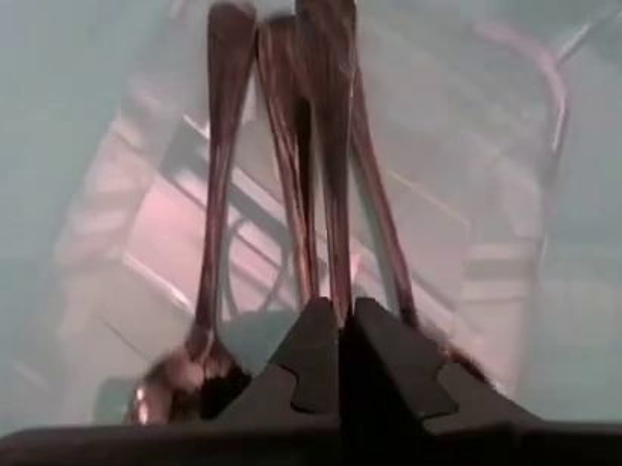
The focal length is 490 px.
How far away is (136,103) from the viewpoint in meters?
0.169

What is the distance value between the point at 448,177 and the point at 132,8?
0.430 feet

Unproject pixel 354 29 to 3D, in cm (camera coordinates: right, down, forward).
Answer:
(1.6, -7.4, 18.0)

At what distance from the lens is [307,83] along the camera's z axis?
17.0 cm

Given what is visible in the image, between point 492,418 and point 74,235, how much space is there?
0.456ft

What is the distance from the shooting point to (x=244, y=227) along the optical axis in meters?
0.160

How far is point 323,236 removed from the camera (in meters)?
0.162

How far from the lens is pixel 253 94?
0.172 metres

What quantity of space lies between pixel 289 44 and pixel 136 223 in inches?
3.26

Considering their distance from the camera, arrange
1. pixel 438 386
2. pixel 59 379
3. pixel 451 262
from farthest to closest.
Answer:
pixel 451 262, pixel 59 379, pixel 438 386

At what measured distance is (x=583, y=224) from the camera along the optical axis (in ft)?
0.574

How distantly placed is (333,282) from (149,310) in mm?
59

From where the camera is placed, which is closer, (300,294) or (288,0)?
(300,294)

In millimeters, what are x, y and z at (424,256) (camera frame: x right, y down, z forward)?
(38, 8, 165)

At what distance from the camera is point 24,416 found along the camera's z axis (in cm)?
13.8

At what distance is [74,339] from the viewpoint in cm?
14.6

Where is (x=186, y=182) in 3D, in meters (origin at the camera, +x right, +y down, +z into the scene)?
(-0.042, -0.017, 0.163)

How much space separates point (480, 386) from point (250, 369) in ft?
0.306

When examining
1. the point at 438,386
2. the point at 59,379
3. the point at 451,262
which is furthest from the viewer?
the point at 451,262

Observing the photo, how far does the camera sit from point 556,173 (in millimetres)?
178

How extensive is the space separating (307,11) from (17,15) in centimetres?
10.6

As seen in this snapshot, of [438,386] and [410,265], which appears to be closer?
[438,386]
